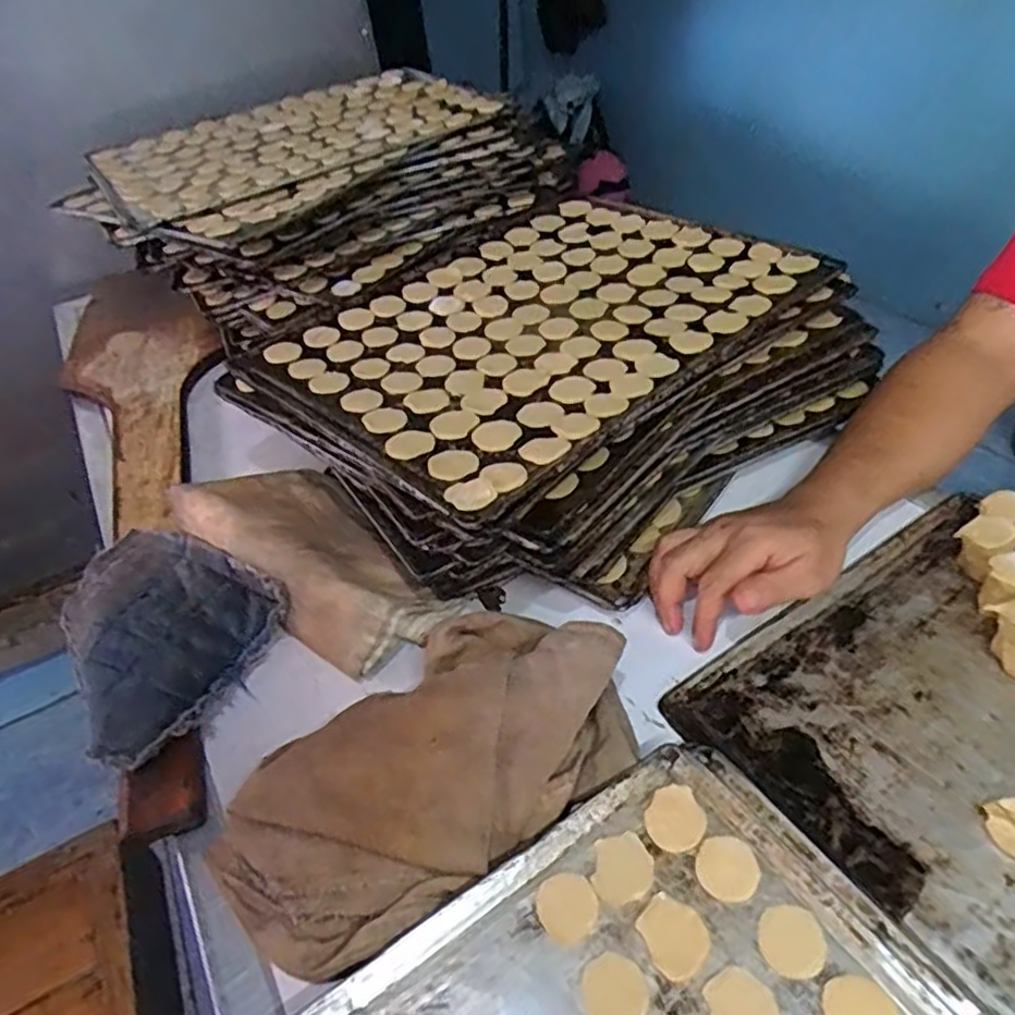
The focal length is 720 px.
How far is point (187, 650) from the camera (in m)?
0.515
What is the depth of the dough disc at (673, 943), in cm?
35.0
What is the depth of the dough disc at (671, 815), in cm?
39.1
